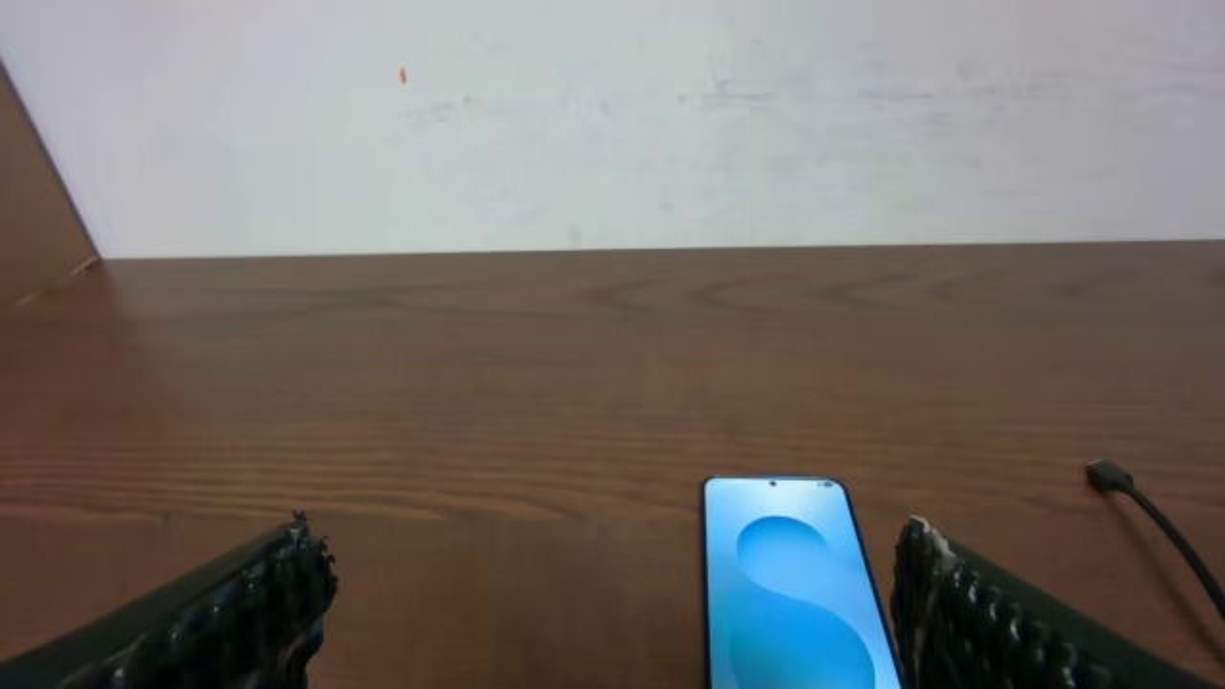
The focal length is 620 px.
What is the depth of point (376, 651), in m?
0.261
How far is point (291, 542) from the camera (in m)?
0.092
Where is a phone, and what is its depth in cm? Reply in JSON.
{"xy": [797, 634], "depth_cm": 25.4}
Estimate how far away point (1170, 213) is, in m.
0.592
